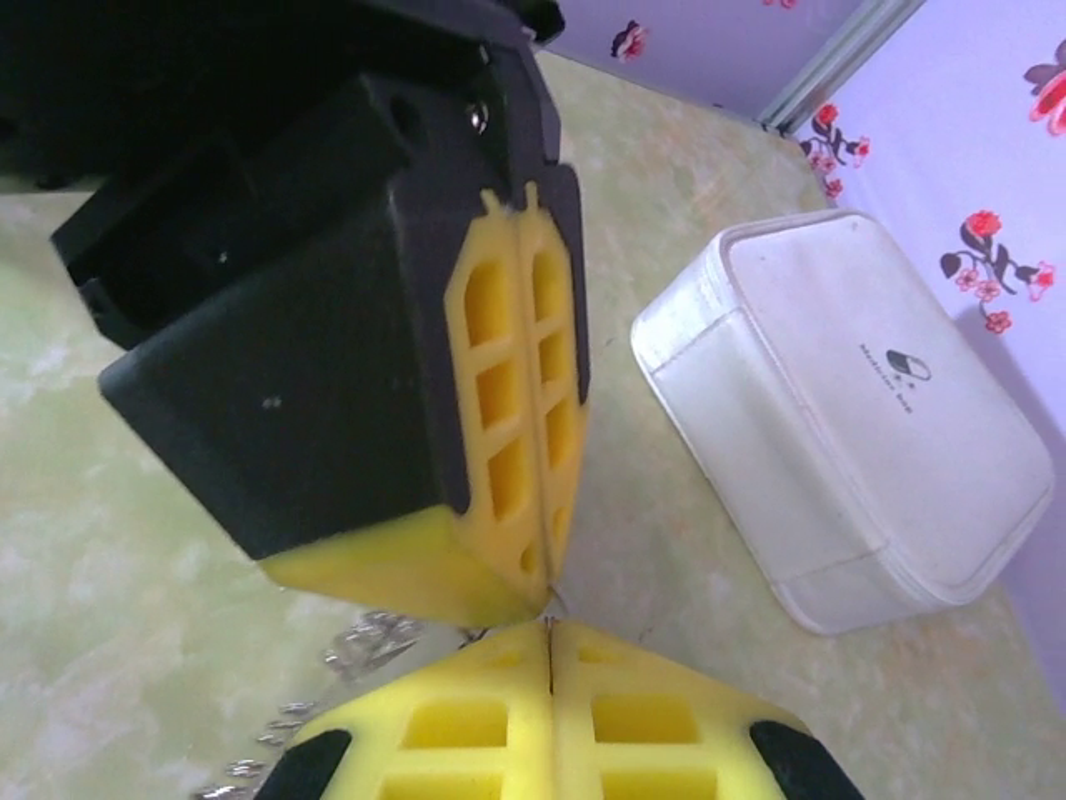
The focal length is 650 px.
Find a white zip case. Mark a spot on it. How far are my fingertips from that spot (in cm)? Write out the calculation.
Where the fingertips would meet: at (549, 655), depth ≈ 9.3 cm
White zip case: at (878, 474), depth ≈ 36.6 cm
Forward = object depth - fingertip depth = 36.6 - 9.3 = 27.3 cm
Right of the fingertips ≈ 19.2 cm
Down from the fingertips ≈ 0.5 cm
Straight-line distance = √(forward² + right² + down²) = √(27.3² + 19.2² + 0.5²) = 33.4 cm
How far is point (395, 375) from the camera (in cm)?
7.0
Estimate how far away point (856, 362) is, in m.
0.405
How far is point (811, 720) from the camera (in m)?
0.379
